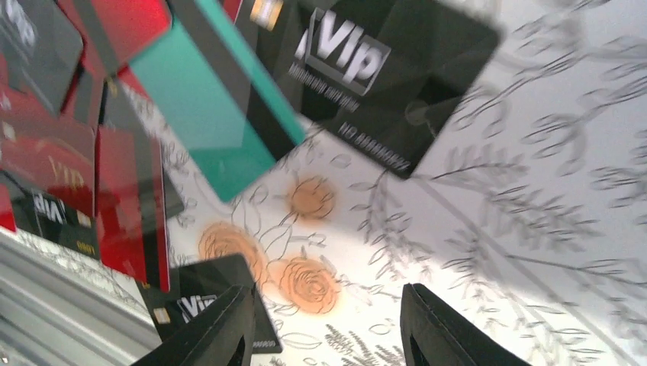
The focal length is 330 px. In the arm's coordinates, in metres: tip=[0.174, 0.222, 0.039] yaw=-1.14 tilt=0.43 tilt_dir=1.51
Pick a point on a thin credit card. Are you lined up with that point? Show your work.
Thin credit card: pixel (205, 79)
Where the gripper would land: (366, 252)
Gap right in the image ≈ -0.068 m
Gap up in the image ≈ 0.067 m
Image right, in the arm's axes = (cos(yaw), sin(yaw)) = (cos(-1.14), sin(-1.14)) = (0.418, -0.909)
Image up, in the arm's axes = (-sin(yaw), cos(yaw)) = (0.909, 0.418)
Move = gap right · image right + gap up · image up = -0.068 · (0.418, -0.909) + 0.067 · (0.909, 0.418) = (0.032, 0.090) m
Goal = tip + move = (0.174, 0.222) + (0.032, 0.090) = (0.206, 0.312) m
Length of the move = √(0.032² + 0.090²) = 0.096 m
Lined up (within 0.02 m)? 0.096 ≥ 0.02, so no
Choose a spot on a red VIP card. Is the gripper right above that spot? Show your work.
Red VIP card: pixel (120, 26)
Where the gripper would land: (366, 252)
Gap right in the image ≈ -0.110 m
Gap up in the image ≈ 0.091 m
Image right, in the arm's axes = (cos(yaw), sin(yaw)) = (cos(-1.14), sin(-1.14)) = (0.418, -0.909)
Image up, in the arm's axes = (-sin(yaw), cos(yaw)) = (0.909, 0.418)
Move = gap right · image right + gap up · image up = -0.110 · (0.418, -0.909) + 0.091 · (0.909, 0.418) = (0.037, 0.138) m
Goal = tip + move = (0.174, 0.222) + (0.037, 0.138) = (0.211, 0.360) m
Length of the move = √(0.037² + 0.138²) = 0.143 m
Lined up (within 0.02 m)? 0.143 ≥ 0.02, so no
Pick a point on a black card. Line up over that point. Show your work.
Black card: pixel (41, 37)
Where the gripper would land: (366, 252)
Gap right in the image ≈ -0.165 m
Gap up in the image ≈ 0.091 m
Image right, in the arm's axes = (cos(yaw), sin(yaw)) = (cos(-1.14), sin(-1.14)) = (0.418, -0.909)
Image up, in the arm's axes = (-sin(yaw), cos(yaw)) = (0.909, 0.418)
Move = gap right · image right + gap up · image up = -0.165 · (0.418, -0.909) + 0.091 · (0.909, 0.418) = (0.014, 0.188) m
Goal = tip + move = (0.174, 0.222) + (0.014, 0.188) = (0.188, 0.410) m
Length of the move = √(0.014² + 0.188²) = 0.189 m
Lined up before the move (within 0.02 m)? 0.189 ≥ 0.02, so no
